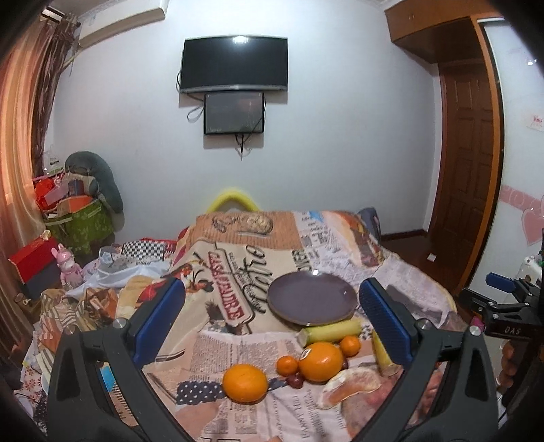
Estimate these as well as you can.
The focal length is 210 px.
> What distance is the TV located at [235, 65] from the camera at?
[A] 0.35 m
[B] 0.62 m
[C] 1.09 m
[C] 1.09 m
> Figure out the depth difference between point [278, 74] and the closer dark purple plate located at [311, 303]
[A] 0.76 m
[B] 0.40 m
[A] 0.76 m
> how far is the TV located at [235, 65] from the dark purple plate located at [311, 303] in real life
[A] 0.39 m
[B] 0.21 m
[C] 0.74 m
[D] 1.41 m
[D] 1.41 m
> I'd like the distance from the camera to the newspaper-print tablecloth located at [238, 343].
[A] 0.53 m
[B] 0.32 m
[B] 0.32 m
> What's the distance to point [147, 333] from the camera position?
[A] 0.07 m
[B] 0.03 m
[A] 0.07 m
